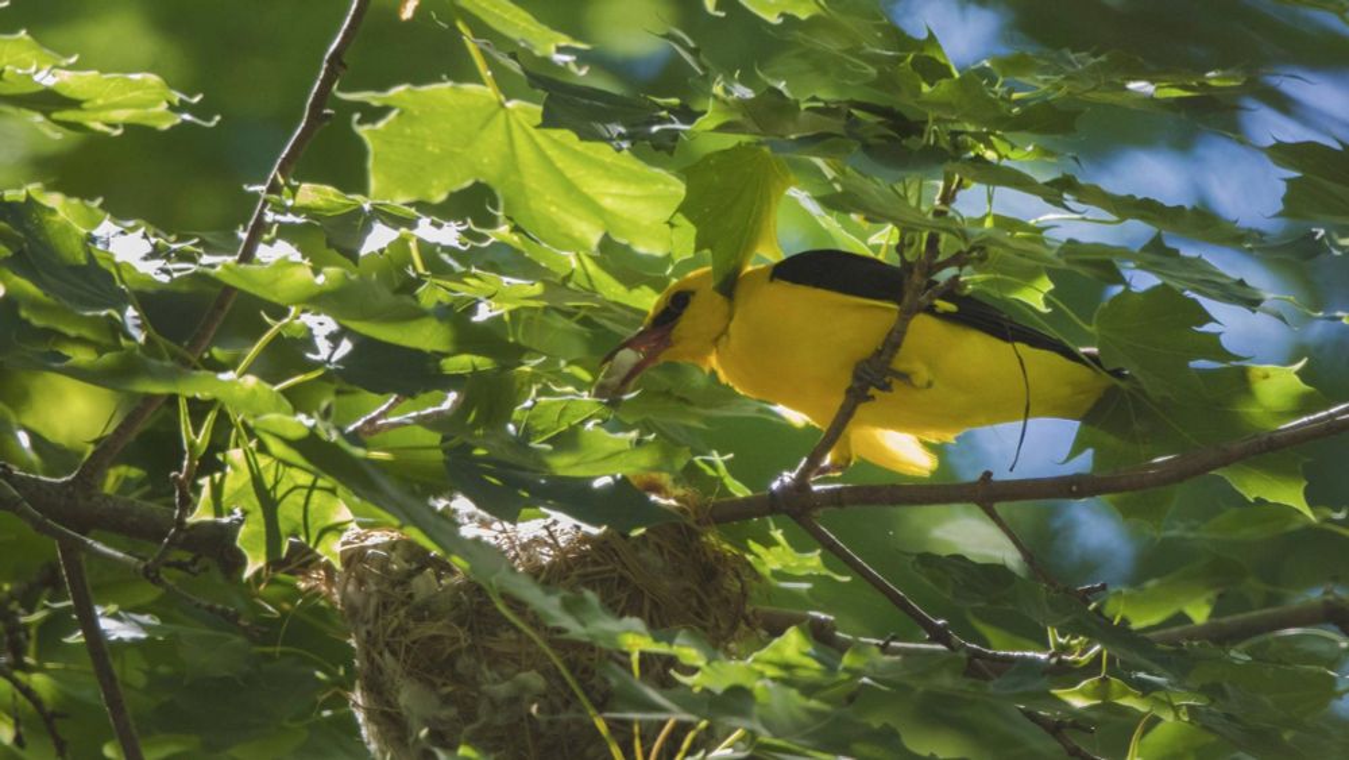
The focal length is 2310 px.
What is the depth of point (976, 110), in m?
0.686
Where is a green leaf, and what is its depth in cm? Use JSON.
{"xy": [515, 166], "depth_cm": 80.6}
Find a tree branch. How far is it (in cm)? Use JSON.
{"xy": [889, 346], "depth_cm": 84.5}
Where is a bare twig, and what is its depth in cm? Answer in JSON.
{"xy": [177, 514], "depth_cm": 77.0}
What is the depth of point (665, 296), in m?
0.929
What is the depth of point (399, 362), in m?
0.722
